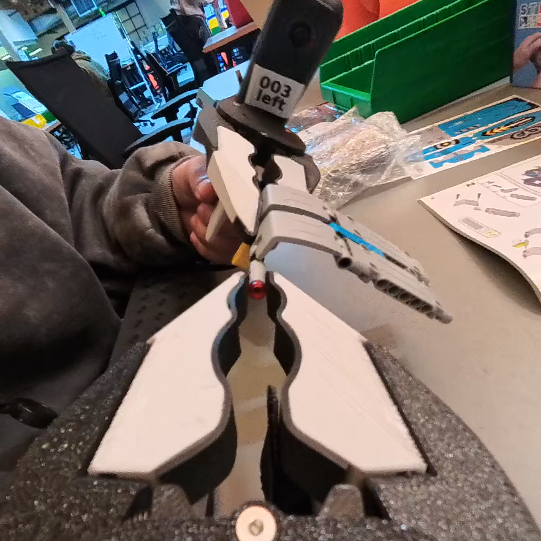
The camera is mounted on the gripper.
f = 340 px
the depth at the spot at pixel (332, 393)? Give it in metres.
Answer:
0.076 metres
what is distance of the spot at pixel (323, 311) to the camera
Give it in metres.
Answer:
0.107 metres
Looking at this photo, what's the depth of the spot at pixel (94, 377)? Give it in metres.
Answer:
0.289 metres
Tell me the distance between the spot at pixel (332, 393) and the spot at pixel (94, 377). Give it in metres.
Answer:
0.281 metres
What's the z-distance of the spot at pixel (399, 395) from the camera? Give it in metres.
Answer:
0.076 metres
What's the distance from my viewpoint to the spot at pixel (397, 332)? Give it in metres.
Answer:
0.243 metres
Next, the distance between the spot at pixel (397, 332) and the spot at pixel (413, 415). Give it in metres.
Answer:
0.182 metres
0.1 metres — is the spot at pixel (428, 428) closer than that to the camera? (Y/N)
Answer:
Y
